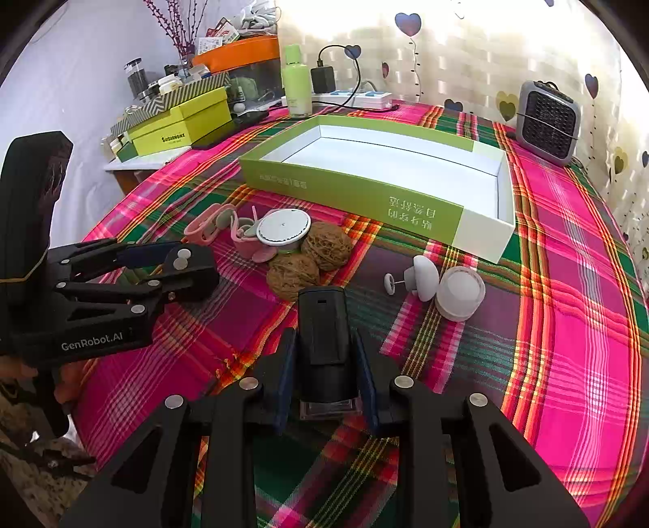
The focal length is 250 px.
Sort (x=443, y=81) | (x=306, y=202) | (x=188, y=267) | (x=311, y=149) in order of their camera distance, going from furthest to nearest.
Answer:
(x=443, y=81)
(x=311, y=149)
(x=306, y=202)
(x=188, y=267)

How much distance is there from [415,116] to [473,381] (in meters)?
0.445

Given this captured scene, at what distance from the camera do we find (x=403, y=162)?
243 millimetres

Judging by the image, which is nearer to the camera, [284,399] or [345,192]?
[284,399]

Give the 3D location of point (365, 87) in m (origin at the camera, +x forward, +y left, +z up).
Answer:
(0.515, -0.112, 0.485)

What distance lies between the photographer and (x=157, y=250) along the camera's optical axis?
16.6 cm

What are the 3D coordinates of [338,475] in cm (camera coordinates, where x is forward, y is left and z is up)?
(8.4, -0.7, -9.0)

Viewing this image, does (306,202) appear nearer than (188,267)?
No

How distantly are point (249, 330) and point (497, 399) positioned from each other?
0.143 m

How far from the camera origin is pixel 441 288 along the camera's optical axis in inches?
4.92

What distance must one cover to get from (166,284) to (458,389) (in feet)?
0.548

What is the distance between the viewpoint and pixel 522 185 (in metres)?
0.203

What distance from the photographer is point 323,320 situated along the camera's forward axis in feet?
0.378

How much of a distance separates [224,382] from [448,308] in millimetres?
128

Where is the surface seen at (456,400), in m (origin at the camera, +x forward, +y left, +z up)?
(0.068, -0.045, -0.043)

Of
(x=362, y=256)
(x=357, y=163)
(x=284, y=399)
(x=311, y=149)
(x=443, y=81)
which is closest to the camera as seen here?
(x=284, y=399)

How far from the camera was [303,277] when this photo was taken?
0.136 meters

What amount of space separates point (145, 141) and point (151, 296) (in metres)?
0.606

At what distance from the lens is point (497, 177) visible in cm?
21.4

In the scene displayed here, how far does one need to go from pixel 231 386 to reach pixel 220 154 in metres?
0.373

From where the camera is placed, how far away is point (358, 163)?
0.249m

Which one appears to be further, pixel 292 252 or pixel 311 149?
pixel 311 149

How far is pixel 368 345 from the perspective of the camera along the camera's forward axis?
0.328ft
